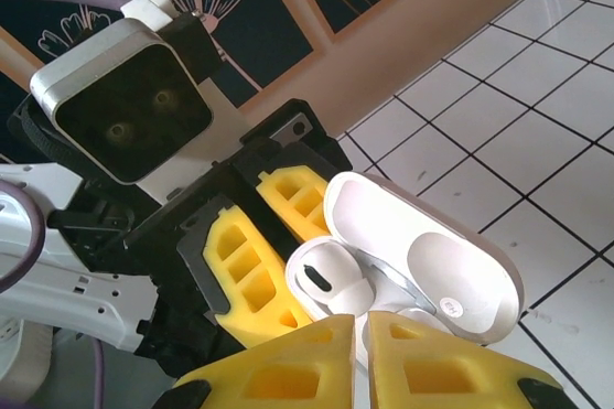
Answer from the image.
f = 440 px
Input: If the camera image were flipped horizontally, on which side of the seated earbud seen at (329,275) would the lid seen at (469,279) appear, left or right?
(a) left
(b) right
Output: a
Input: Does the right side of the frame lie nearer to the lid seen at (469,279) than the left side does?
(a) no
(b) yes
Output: b
